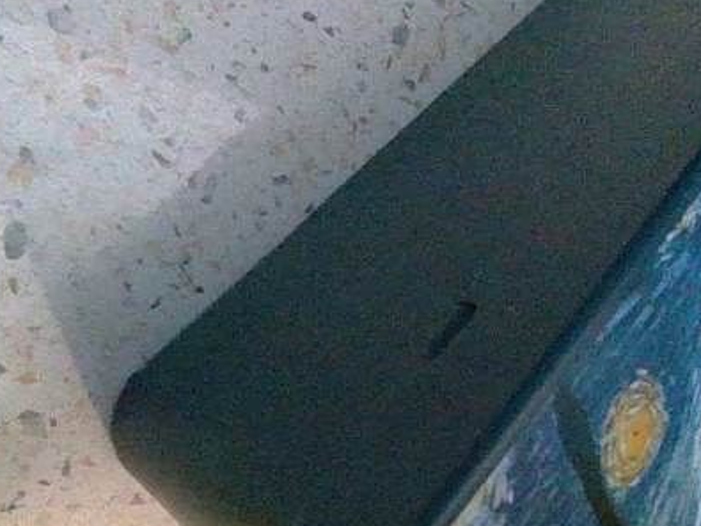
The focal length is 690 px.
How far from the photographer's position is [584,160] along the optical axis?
9.4 cm

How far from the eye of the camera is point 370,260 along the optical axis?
0.104 metres

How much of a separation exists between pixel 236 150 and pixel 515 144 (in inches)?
1.93

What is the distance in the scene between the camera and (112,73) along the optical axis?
11.3 cm

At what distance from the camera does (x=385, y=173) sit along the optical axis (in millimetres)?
132

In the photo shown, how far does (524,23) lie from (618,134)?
7.8 cm

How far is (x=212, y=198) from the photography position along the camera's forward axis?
0.124 m

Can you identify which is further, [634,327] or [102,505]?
[102,505]

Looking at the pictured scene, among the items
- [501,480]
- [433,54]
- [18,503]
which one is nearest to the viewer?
[501,480]

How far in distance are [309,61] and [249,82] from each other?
1.4 cm

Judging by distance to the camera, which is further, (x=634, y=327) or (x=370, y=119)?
(x=370, y=119)

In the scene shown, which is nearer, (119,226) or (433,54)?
(119,226)

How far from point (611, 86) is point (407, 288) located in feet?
0.160

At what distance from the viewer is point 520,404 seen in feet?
0.210

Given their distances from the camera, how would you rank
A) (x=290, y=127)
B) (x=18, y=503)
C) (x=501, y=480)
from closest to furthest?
(x=501, y=480), (x=18, y=503), (x=290, y=127)

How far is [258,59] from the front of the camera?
0.420 ft

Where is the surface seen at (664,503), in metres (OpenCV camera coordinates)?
(0.038, 0.029, 0.080)

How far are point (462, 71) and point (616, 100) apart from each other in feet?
0.191

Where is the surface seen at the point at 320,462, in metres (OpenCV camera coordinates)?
(-0.003, 0.022, 0.073)

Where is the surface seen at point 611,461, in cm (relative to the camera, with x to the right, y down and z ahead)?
(2.9, 2.2, 7.3)

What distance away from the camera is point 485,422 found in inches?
2.50

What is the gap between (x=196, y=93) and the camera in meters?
0.121
